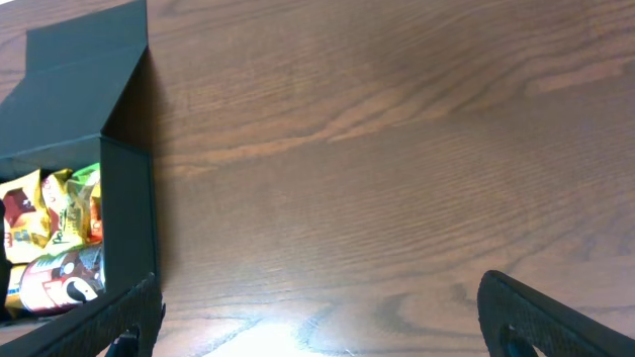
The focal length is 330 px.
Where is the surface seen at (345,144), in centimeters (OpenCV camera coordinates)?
(3.2, -4.0, 38.1)

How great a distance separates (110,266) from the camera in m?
0.32

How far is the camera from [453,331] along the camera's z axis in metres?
0.33

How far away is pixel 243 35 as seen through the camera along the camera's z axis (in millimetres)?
430

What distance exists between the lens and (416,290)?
34.0cm

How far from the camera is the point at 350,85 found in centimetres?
39.3

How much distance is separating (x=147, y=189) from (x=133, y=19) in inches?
10.04

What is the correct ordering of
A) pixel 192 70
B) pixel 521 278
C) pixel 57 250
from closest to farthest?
pixel 521 278 < pixel 57 250 < pixel 192 70

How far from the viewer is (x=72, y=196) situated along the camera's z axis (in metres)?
0.37

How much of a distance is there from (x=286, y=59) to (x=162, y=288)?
0.32 m

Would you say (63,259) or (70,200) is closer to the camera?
(63,259)

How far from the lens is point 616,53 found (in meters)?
0.35

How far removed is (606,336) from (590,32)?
1.423 ft

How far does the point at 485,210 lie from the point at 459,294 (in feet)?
0.30

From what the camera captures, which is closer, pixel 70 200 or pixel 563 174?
pixel 563 174

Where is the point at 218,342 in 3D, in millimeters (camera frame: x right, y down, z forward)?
(-110, 182, 363)

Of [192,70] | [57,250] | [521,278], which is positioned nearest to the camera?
[521,278]

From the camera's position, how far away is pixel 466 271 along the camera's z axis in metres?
0.34

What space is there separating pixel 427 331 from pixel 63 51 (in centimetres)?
60.7

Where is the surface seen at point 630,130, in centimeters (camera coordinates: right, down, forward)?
(32.1, -4.9, 33.5)

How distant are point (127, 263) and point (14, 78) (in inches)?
14.61

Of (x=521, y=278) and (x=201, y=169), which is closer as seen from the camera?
(x=521, y=278)

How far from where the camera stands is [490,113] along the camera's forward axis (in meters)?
0.36
